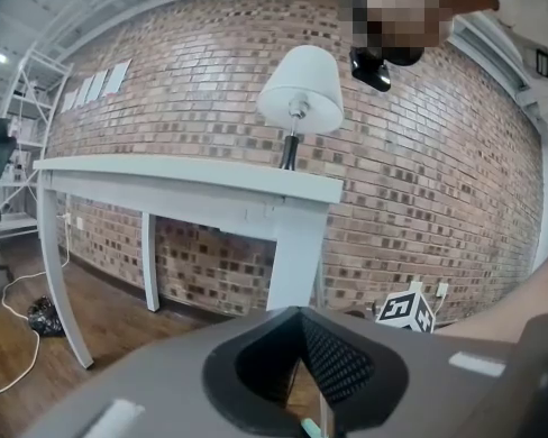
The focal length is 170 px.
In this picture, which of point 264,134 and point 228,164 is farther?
point 264,134

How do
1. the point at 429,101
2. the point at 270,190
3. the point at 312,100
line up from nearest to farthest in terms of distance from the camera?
1. the point at 270,190
2. the point at 312,100
3. the point at 429,101

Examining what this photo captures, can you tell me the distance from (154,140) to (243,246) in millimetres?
779

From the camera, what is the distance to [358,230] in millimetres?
761

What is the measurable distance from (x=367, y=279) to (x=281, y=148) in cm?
79.2

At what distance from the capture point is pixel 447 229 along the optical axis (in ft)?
2.304

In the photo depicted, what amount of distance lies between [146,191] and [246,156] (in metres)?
0.633

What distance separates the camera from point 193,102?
31.20 inches

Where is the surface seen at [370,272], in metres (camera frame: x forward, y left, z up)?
(0.769, -0.493, -0.279)

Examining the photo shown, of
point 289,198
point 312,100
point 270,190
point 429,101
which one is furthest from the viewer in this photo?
point 429,101

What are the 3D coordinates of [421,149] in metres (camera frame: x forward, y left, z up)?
(0.689, -0.794, 0.393)

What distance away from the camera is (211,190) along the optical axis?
0.195 metres

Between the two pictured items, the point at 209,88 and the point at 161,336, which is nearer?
the point at 161,336

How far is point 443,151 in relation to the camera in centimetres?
67.1

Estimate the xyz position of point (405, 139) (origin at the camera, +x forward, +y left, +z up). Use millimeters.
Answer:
(696, -686, 434)

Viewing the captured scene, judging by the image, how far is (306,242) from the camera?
0.604ft

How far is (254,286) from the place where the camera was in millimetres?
831

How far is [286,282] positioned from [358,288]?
2.569 ft

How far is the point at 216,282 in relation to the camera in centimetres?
84.9

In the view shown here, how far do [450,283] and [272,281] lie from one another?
4.302 ft

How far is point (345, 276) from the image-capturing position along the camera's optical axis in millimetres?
783

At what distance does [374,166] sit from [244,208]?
79.0cm

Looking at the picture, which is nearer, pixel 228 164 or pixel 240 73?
pixel 228 164
